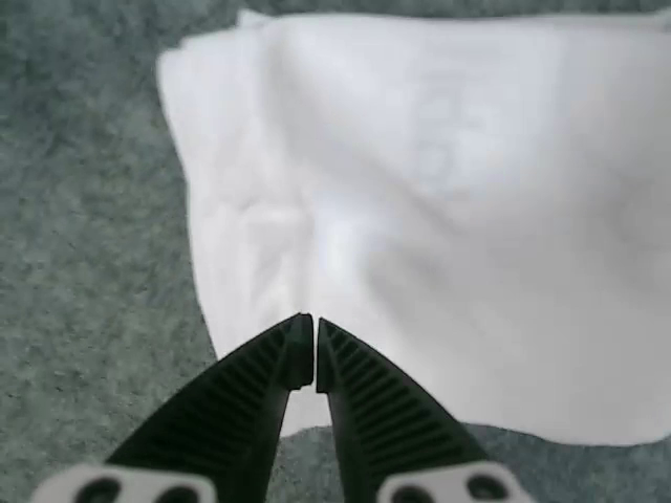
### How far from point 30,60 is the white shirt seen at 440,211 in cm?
13.6 cm

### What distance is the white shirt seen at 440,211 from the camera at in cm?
16.0 cm

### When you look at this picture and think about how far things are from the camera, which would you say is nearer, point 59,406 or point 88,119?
Point 88,119

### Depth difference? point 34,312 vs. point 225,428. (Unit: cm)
8.7 cm

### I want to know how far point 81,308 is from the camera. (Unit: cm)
17.5 cm

